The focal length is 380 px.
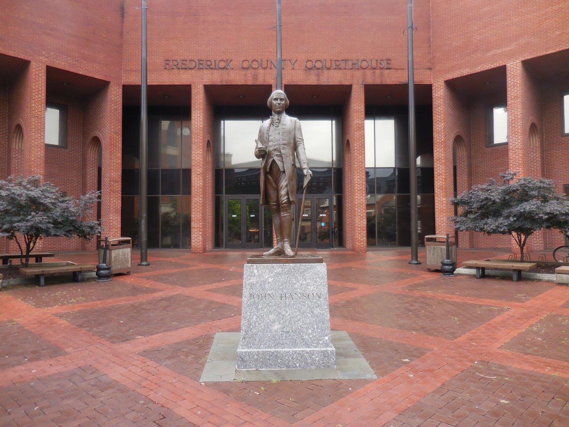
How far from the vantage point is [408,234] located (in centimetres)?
2236

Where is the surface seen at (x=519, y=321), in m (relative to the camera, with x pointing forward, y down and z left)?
(6.41, 1.80, -3.93)

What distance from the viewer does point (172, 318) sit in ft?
22.3

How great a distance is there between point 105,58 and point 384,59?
13664 mm

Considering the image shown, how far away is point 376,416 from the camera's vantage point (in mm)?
3387

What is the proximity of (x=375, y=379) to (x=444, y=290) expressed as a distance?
232 inches

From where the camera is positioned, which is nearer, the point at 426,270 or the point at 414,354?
the point at 414,354

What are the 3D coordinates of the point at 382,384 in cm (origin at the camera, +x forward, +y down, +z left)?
(404, 180, -104)

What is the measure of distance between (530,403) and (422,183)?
19.9m

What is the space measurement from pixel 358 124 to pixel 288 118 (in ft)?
47.9

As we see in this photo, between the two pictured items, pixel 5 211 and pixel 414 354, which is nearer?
pixel 414 354

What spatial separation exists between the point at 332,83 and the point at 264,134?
15.0 m

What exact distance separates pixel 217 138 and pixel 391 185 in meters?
10.5

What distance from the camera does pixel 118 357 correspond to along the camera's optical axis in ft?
16.0

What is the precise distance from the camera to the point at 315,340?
454 cm

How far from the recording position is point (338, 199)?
22.1 metres

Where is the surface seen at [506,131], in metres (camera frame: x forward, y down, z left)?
(19.64, -4.21, -11.41)

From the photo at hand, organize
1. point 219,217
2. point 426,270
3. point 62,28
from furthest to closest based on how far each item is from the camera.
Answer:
point 219,217 > point 62,28 > point 426,270

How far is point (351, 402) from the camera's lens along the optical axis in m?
3.62

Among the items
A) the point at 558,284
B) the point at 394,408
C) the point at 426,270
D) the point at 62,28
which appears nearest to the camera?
the point at 394,408

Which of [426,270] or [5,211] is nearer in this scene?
[5,211]

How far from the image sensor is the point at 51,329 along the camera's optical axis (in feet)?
20.1

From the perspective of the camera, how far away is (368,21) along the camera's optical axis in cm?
1923
